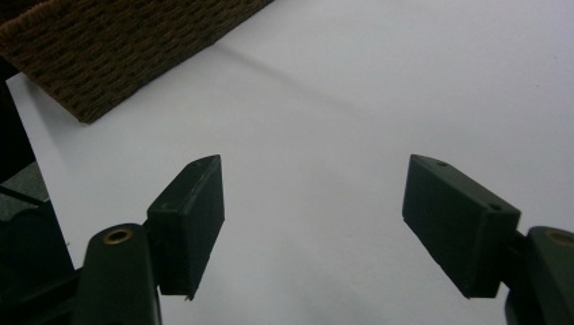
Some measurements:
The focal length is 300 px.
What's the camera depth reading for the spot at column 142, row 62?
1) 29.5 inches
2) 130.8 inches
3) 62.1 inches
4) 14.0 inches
4

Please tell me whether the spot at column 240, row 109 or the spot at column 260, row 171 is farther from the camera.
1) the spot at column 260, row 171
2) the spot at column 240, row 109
2

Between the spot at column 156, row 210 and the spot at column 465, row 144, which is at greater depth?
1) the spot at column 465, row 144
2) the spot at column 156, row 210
1

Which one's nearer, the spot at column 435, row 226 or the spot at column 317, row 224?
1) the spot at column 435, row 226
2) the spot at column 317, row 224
1

